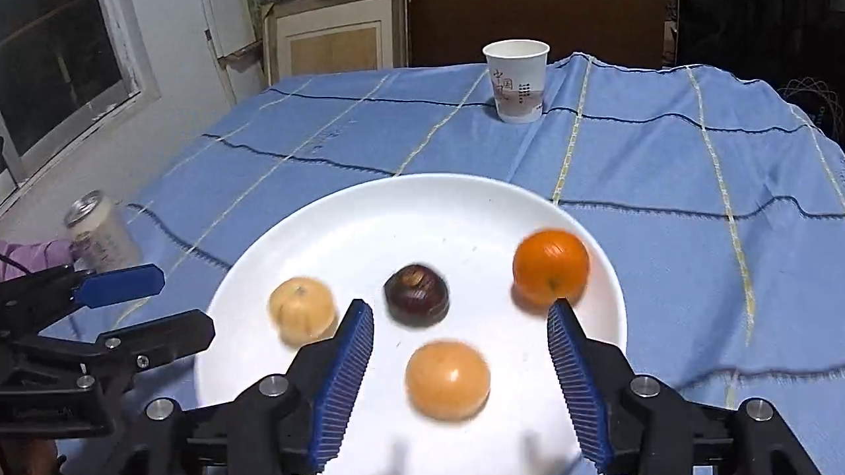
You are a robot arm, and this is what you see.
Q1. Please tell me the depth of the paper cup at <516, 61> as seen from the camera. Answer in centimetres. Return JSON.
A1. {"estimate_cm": 40.3}

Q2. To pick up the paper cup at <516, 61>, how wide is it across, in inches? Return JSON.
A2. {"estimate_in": 2.3}

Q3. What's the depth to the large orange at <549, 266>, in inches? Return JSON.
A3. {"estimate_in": 8.8}

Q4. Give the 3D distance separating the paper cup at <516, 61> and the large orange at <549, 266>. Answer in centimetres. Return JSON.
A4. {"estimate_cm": 25.7}

